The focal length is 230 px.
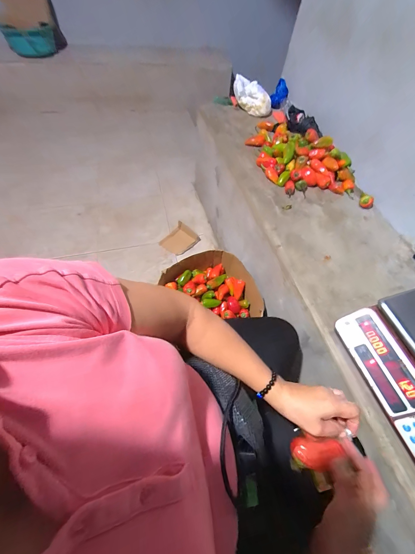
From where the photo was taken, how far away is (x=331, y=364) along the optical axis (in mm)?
552

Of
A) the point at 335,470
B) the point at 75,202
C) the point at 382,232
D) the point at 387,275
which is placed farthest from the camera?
the point at 75,202

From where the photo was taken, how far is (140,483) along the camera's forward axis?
16.5 cm

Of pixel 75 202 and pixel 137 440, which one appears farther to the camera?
pixel 75 202

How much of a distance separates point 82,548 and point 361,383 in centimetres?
55.8

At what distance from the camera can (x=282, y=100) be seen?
1.131 m

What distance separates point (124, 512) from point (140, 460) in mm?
27

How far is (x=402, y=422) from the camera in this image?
447 millimetres

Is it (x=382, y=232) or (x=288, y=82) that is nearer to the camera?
(x=382, y=232)

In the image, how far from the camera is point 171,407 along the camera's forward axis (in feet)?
0.691

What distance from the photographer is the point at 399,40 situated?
782 mm

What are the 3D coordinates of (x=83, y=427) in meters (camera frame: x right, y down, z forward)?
(-0.086, 0.105, 0.160)

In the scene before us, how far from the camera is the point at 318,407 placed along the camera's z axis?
335 mm

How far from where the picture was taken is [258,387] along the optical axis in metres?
0.361

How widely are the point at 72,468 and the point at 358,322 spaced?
1.880ft

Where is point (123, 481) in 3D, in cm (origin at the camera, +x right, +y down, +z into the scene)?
(-5.8, 14.1, 15.9)

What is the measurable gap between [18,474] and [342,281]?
2.451ft

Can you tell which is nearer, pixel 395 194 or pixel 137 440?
pixel 137 440

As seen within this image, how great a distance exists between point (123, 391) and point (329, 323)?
0.553m

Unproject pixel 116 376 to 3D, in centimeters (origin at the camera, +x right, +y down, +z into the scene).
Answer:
(-7.5, 8.2, 19.1)

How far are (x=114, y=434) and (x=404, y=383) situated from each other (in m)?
0.559

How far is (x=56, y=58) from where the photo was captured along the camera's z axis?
6.096 feet

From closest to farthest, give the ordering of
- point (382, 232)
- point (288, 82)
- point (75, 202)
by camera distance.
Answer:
point (382, 232)
point (288, 82)
point (75, 202)
